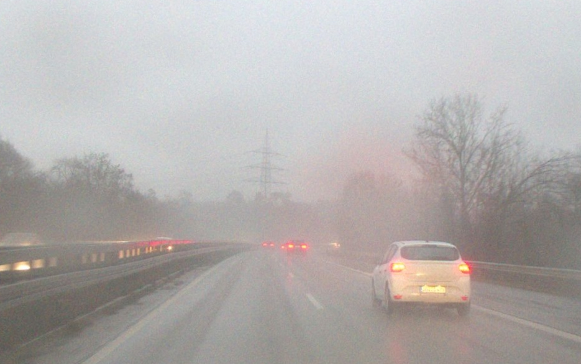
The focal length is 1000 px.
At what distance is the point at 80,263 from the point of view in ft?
75.3

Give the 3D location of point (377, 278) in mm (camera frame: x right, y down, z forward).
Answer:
(1699, 1792, 19452)

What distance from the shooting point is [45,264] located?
1778 cm

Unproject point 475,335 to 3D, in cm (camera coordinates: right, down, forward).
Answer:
(356, 281, 1923)

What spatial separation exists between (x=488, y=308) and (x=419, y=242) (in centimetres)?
180

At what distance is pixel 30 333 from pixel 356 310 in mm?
7572

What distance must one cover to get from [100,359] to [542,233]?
3972 centimetres

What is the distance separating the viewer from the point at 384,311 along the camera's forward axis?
19.5m

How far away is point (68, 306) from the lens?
17.5 m

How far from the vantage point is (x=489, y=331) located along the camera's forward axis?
19179 millimetres

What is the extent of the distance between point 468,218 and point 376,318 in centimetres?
257

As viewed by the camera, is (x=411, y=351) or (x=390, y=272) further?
(x=390, y=272)

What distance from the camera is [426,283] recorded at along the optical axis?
19301 millimetres

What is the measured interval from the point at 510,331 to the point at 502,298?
622 millimetres

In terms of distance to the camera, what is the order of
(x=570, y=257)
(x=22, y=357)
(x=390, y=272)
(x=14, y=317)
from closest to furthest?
(x=22, y=357) < (x=14, y=317) < (x=390, y=272) < (x=570, y=257)

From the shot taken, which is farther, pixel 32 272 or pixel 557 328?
pixel 32 272

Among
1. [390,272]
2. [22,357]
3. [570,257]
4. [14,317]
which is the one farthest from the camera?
[570,257]

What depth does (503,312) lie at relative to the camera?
1913cm

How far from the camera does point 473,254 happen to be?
63.8 feet

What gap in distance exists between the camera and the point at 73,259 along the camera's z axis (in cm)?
2052

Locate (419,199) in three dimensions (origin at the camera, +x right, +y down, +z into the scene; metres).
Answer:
(2.50, 0.33, 19.49)

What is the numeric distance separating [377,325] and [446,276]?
5.28 feet

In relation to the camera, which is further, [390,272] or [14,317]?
[390,272]
